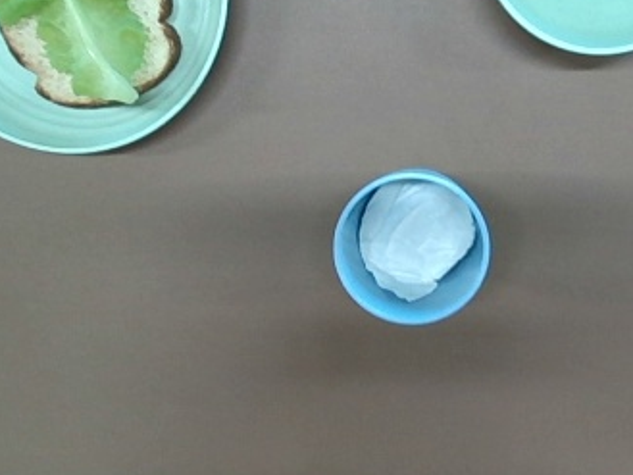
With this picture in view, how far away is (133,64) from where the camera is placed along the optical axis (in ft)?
1.461

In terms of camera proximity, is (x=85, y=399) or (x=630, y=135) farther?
(x=85, y=399)

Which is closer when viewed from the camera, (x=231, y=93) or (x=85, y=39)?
(x=85, y=39)

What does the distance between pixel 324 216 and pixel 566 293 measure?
0.540ft

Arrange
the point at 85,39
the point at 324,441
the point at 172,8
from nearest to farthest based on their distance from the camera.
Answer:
the point at 85,39
the point at 172,8
the point at 324,441

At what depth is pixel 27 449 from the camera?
0.552 metres

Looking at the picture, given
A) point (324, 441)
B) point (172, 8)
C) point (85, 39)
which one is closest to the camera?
point (85, 39)

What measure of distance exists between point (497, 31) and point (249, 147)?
171 millimetres

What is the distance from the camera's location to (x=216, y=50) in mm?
448

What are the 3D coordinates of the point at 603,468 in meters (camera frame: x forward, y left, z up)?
(0.486, -0.195, -0.157)

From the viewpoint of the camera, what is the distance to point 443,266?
1.400ft

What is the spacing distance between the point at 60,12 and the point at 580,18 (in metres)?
0.300

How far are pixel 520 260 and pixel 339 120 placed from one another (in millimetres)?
146

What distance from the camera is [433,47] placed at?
1.481 ft

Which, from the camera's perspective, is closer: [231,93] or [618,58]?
[618,58]

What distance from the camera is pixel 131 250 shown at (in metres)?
0.510

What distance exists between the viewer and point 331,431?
1.682 feet

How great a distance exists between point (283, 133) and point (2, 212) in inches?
7.62

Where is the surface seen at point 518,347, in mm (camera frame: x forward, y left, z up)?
(480, -133, -72)

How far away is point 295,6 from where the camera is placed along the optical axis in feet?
1.510

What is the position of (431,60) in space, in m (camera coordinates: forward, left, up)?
(0.453, -0.072, 0.109)

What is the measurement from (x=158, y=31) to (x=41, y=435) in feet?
0.953

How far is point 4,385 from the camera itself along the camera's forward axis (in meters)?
0.545
